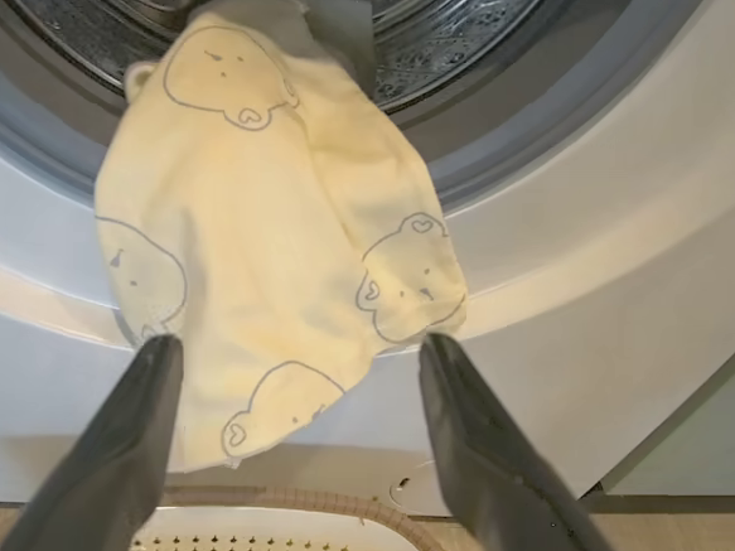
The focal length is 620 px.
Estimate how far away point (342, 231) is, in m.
0.291
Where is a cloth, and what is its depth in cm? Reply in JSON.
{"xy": [280, 257], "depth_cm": 28.6}
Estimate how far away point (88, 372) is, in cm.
35.6
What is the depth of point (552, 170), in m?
0.294
